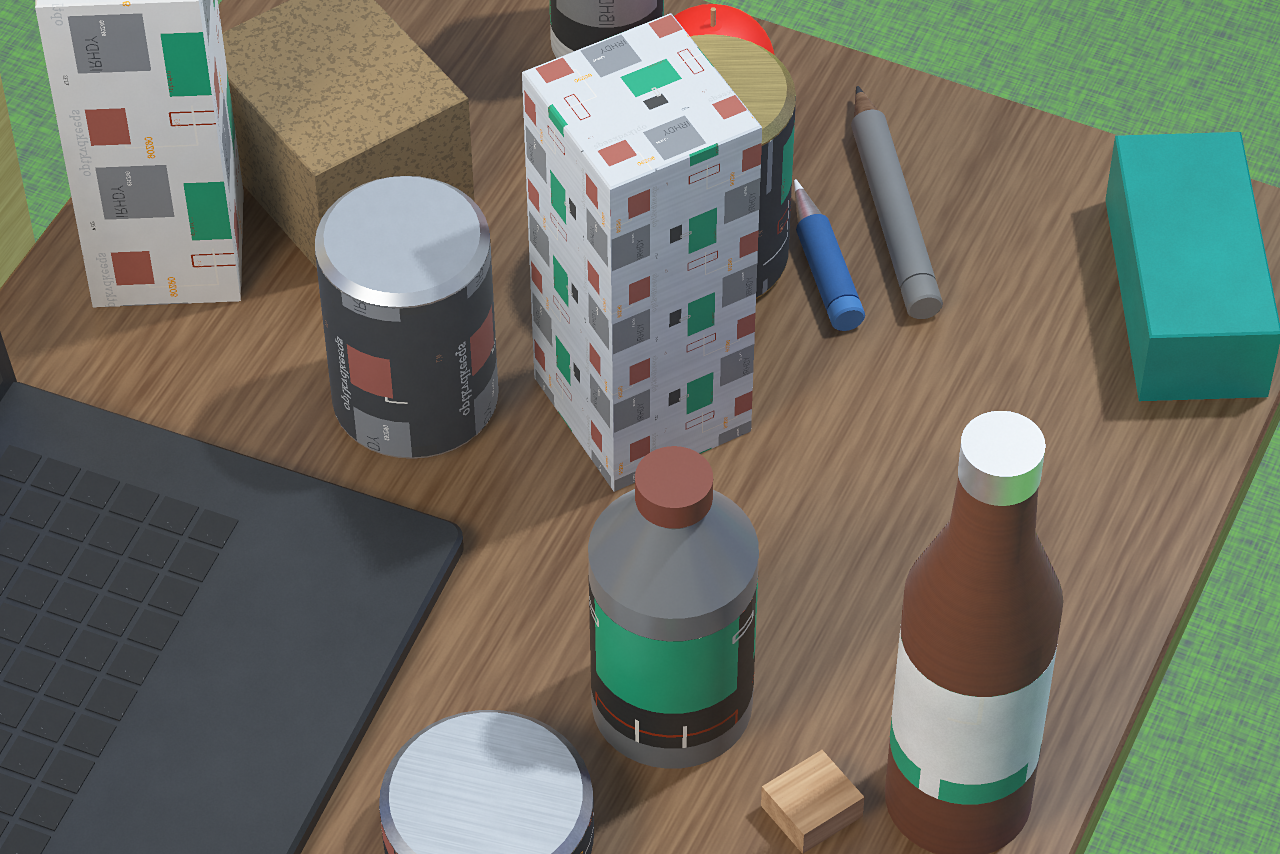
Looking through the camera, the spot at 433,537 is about 1.48 metres away.
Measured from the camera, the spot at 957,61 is 3.00 metres away.
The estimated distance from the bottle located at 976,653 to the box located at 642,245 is 0.23 metres.
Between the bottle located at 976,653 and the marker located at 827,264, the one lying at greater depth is the marker.
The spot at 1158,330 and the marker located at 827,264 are 0.16 metres apart.
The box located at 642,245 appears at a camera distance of 1.40 metres.
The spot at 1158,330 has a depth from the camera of 1.51 metres.
